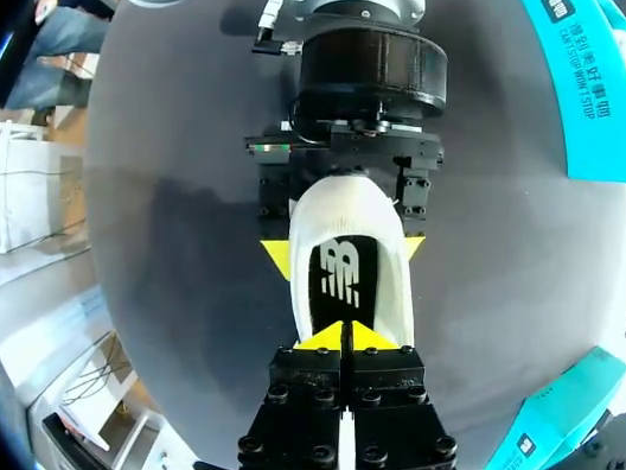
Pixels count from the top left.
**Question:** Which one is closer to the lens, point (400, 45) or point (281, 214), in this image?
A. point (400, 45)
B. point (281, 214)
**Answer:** A. point (400, 45)

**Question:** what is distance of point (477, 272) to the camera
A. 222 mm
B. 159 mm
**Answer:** A. 222 mm

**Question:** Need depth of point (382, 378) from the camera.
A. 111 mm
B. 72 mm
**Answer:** B. 72 mm

